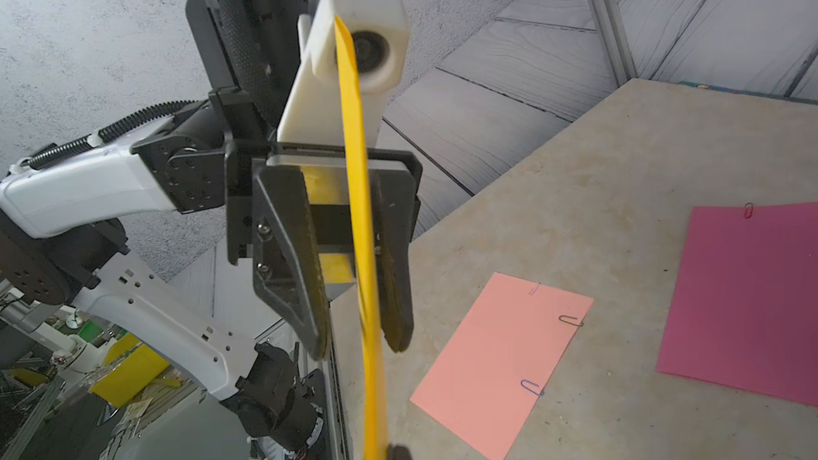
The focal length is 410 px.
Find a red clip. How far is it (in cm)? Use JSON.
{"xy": [748, 209], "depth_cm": 43.4}
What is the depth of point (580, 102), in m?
0.75
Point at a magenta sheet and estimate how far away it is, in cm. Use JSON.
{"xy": [778, 310], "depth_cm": 35.7}
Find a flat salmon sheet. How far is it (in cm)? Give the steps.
Location: (500, 372)
Edges: (454, 433), (543, 285)
Size in the image = sqrt((543 - 454)**2 + (433 - 285)**2) = 173 px
Physical size ~ 19.8 cm
Distance from the camera = focal length * physical size / size in the image = 410 * 19.8 / 173 = 46.9 cm
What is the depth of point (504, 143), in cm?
75.1
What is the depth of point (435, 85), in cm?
69.5
